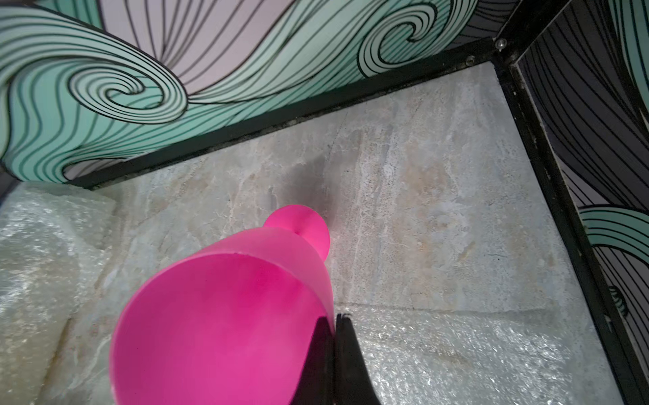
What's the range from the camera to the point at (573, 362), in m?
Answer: about 0.238 m
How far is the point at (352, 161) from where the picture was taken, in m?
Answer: about 0.302 m
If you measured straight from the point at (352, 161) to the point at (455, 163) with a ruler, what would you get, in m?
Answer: about 0.127 m
